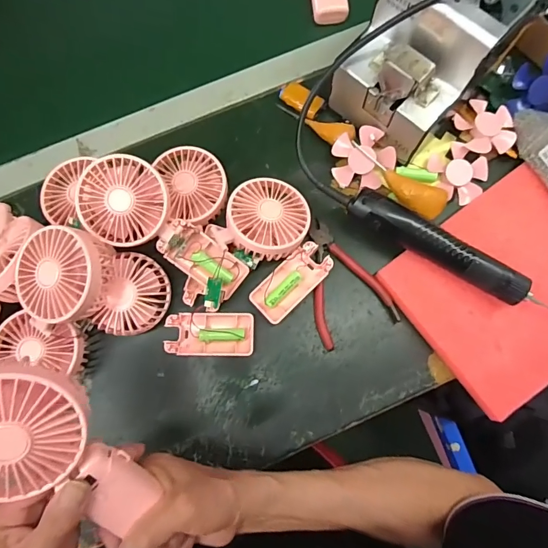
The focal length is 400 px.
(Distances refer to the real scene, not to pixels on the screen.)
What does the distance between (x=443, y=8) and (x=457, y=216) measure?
0.206m

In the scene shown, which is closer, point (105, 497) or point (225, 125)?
point (105, 497)

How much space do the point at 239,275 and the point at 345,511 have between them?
0.243 m

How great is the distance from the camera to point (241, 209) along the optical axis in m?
0.419

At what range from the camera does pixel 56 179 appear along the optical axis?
443 mm

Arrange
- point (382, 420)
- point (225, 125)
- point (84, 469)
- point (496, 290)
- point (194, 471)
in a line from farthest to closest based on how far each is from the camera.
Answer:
point (382, 420)
point (225, 125)
point (496, 290)
point (194, 471)
point (84, 469)

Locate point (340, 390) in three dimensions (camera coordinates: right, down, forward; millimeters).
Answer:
(71, 125, 426)

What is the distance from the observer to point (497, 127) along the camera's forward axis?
46.2 cm

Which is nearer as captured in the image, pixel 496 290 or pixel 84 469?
pixel 84 469

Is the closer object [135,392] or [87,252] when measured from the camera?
[87,252]

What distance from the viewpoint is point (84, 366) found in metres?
0.427

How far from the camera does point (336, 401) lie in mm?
422

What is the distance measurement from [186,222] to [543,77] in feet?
1.430

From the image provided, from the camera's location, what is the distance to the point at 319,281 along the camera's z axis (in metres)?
0.432

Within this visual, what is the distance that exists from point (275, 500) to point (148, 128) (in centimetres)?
43.4

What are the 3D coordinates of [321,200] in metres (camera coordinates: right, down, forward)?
(0.056, -0.087, 0.471)

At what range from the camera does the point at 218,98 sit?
49.9cm

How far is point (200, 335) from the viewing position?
0.428 metres

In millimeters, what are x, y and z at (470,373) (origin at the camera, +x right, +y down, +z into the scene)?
(208, 106, 421)

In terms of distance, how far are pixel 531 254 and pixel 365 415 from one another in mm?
257

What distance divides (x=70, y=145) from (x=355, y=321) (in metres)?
0.401

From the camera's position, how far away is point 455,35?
369 millimetres

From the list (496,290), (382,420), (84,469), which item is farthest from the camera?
(382,420)
